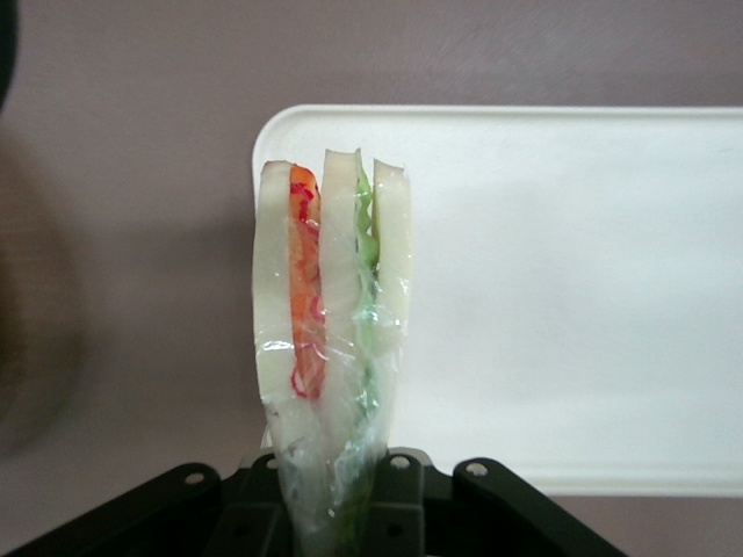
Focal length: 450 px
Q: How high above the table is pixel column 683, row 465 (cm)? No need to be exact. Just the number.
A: 0
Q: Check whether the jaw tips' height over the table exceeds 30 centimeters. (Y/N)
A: N
